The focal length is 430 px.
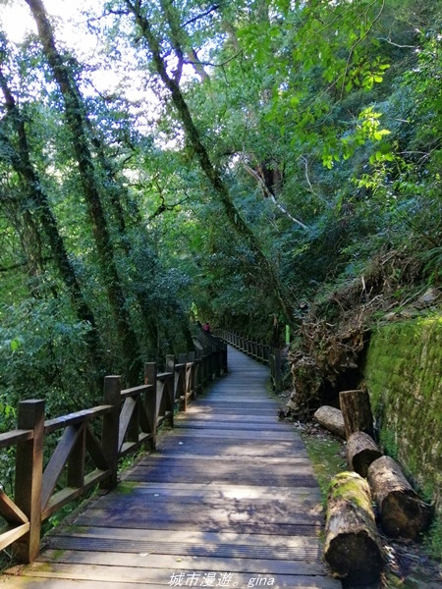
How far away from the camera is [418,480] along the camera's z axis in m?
3.75

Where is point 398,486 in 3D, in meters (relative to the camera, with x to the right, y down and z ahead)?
(1.44, 1.56, 3.47)

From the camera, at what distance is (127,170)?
17.9 m

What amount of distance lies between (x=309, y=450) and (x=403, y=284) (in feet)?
10.1

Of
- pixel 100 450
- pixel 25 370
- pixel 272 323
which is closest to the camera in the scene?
pixel 100 450

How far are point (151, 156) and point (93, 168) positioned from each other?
9.00 ft

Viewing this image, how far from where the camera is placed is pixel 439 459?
3414 mm

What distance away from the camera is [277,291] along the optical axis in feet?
39.8

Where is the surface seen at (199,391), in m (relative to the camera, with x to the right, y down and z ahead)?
(-0.58, 2.64, 11.67)

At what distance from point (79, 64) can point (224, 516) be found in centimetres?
1003

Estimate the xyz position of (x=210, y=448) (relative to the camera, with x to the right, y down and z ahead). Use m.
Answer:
(-0.15, 2.22, 6.18)

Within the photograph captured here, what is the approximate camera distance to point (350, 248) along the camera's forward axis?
10.4 metres

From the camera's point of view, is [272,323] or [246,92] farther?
[272,323]

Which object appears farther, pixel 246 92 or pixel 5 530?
pixel 246 92

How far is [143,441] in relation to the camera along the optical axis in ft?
18.2

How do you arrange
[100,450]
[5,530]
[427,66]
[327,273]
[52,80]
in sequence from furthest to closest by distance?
[327,273]
[52,80]
[427,66]
[100,450]
[5,530]

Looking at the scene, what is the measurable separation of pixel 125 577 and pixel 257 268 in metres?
10.3

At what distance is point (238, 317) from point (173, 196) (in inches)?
700

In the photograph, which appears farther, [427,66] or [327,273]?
[327,273]

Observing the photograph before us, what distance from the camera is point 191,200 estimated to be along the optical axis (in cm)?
1574

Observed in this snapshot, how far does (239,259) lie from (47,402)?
6922 millimetres

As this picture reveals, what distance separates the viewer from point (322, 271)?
1395 cm

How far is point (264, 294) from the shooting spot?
1318cm
